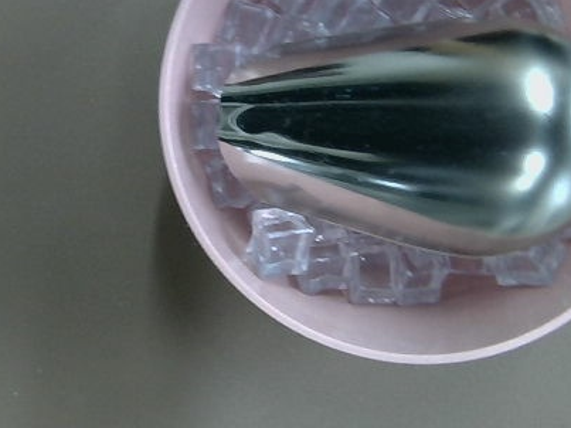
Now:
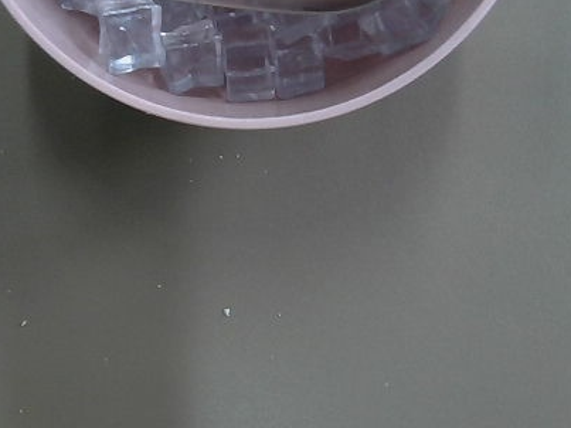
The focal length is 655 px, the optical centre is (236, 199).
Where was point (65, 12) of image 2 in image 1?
[219, 208]
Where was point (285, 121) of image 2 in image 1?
[425, 359]
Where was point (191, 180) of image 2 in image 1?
[292, 351]
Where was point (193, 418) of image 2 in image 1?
out of view
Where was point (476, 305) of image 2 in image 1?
out of view
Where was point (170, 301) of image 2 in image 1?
out of view
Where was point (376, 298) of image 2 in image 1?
out of view
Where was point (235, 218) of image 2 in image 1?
[329, 392]
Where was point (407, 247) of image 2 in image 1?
out of view
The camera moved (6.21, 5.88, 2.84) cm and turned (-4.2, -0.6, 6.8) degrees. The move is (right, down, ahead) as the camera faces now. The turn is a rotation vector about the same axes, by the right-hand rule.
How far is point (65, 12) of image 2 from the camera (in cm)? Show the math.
Match in image 1: (219, 208)
Lens distortion: small
With the camera's turn undone = (219, 208) rotated by (4.2, 0.6, -6.8) degrees = (224, 162)
Disparity in x = 224 - 65 = 159 px
Pixels from centre = 224 - 236 = -12 px
Depth = (focal length · move right - pixels from centre · move ahead) / disparity = (655 · 6.21 - (-12) · 2.84) / 159 = (4067.55 - (-34.08)) / 159 = 4101.63 / 159 = 25.8 cm
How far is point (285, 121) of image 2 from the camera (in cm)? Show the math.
Match in image 1: (425, 359)
Lens distortion: small
With the camera's turn undone = (425, 359) rotated by (4.2, 0.6, -6.8) degrees = (444, 286)
Disparity in y = 286 - 121 = 165 px
Pixels from centre = 286 - 199 = 87 px
Depth = (focal length · move down - pixels from centre · move ahead) / disparity = (655 · 5.88 - 87 · 2.84) / 165 = (3851.4 - 247.08) / 165 = 3604.32 / 165 = 21.8 cm
